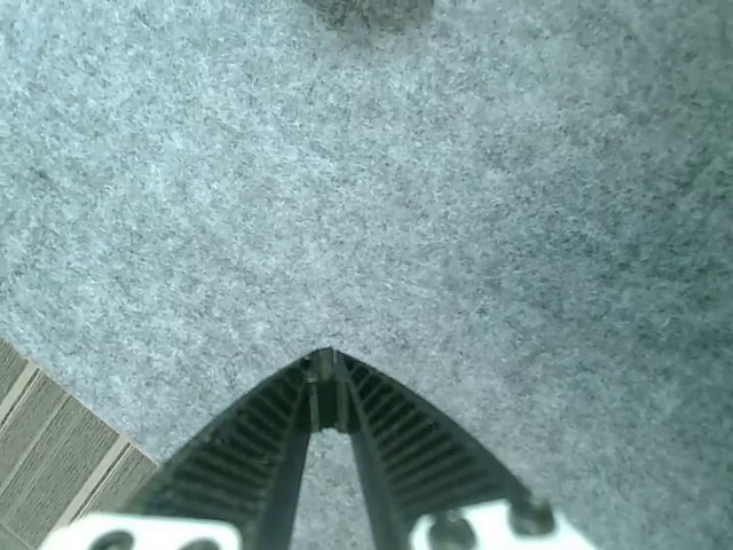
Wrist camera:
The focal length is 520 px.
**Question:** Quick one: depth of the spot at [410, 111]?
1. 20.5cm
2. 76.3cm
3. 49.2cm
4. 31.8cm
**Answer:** 1. 20.5cm

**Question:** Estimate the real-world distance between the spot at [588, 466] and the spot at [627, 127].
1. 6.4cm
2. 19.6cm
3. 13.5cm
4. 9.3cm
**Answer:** 3. 13.5cm

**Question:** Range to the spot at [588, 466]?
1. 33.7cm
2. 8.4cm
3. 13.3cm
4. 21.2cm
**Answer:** 4. 21.2cm

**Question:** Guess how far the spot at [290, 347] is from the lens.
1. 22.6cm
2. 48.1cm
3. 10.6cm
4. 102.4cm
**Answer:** 1. 22.6cm

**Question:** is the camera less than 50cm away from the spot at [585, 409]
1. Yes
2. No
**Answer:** 1. Yes

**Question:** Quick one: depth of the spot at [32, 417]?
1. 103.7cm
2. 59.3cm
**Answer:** 1. 103.7cm

